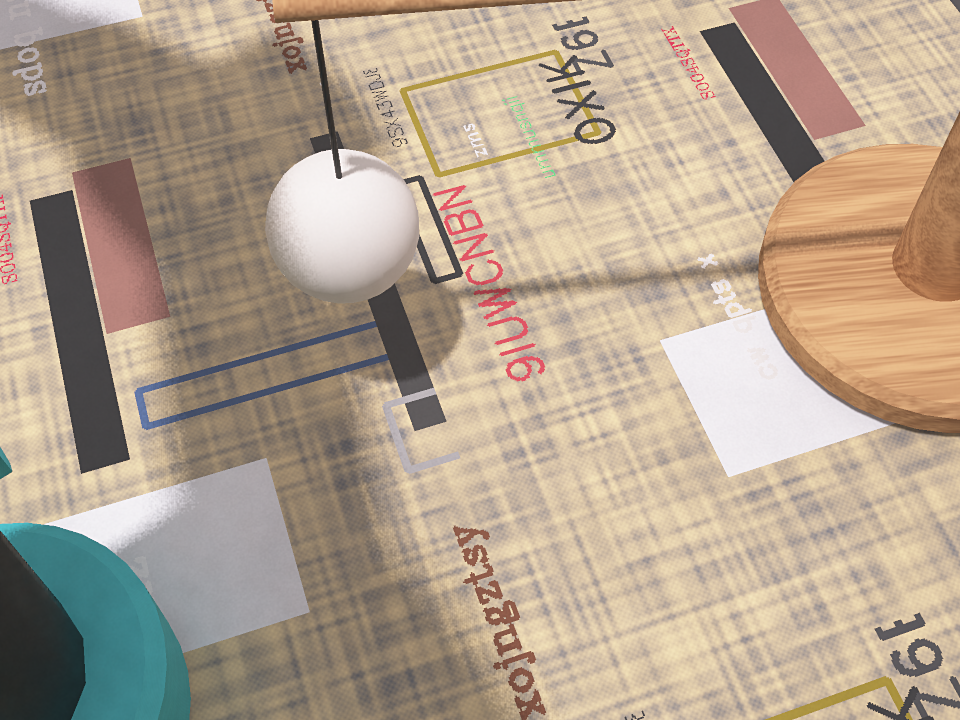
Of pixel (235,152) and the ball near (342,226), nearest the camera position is the ball near (342,226).
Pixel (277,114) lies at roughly 0.412m from the camera.
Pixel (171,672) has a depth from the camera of 0.284m.
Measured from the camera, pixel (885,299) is 0.354m away.
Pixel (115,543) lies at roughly 0.329m from the camera.
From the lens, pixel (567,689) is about 0.307m away.
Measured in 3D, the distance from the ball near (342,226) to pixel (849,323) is 0.152m.
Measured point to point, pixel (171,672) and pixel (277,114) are 0.202m apart.
